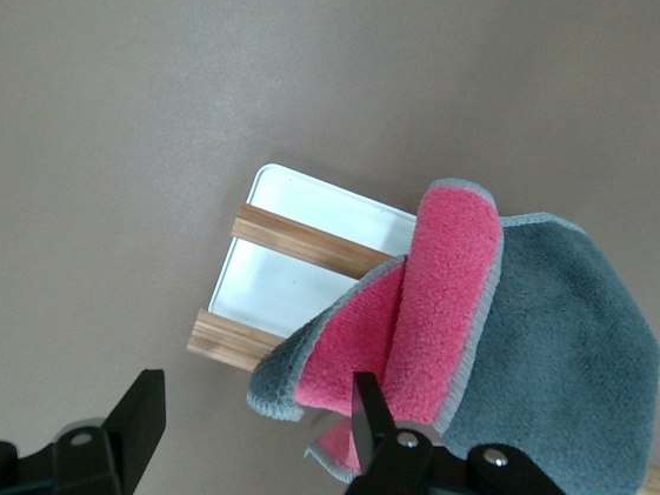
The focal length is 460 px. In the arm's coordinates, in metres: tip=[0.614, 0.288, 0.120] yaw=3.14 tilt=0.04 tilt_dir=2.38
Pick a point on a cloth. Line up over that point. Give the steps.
Cloth: at (530, 319)
Spot straight below the gripper: (258, 390)
Gap right in the image ≈ 0.105 m
Gap up in the image ≈ 0.019 m
Image right, in the arm's axes = (cos(yaw), sin(yaw)) = (cos(3.14), sin(3.14)) = (-1.000, 0.002)
Image up, in the arm's axes = (-sin(yaw), cos(yaw)) = (-0.002, -1.000)
Move = gap right · image right + gap up · image up = 0.105 · (-1.000, 0.002) + 0.019 · (-0.002, -1.000) = (-0.105, -0.019) m
Target = tip + move = (0.614, 0.288) + (-0.105, -0.019) = (0.509, 0.269) m
Distance to move = √((-0.105)² + (-0.019)²) = 0.107 m
Lined up before moving (within 0.02 m)? 0.107 ≥ 0.02, so no
